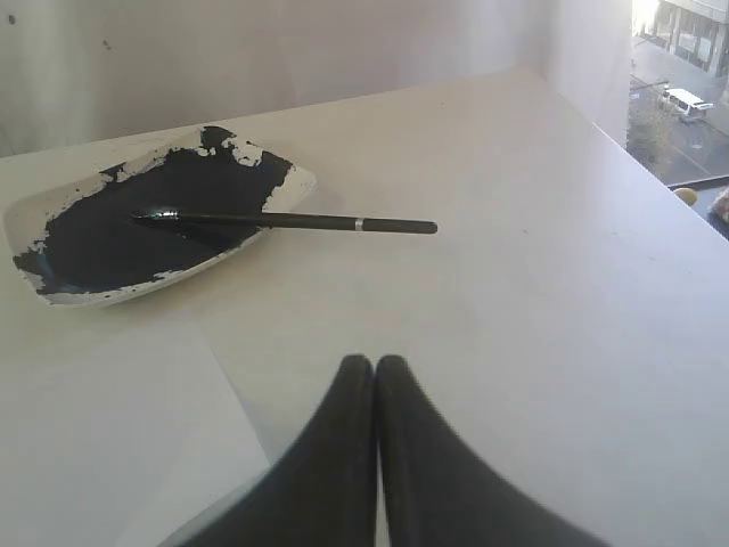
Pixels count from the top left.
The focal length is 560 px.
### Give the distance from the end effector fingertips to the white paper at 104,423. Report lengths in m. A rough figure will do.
about 0.28m

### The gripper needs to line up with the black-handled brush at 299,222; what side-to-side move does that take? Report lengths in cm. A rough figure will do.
5cm left

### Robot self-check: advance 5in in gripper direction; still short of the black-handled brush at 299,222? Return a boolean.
true

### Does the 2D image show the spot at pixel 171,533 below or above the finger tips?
below

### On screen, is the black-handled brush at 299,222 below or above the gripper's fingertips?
above

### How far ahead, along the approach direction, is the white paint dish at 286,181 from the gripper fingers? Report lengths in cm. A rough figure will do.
about 42cm

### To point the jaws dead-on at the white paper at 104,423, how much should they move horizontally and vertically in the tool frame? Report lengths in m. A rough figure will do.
0.15m left, 0.14m down

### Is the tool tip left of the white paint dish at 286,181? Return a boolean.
false

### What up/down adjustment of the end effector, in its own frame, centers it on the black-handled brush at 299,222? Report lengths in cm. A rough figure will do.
6cm down

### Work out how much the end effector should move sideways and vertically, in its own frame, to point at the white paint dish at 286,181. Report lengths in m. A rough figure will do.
0.07m left, 0.05m down

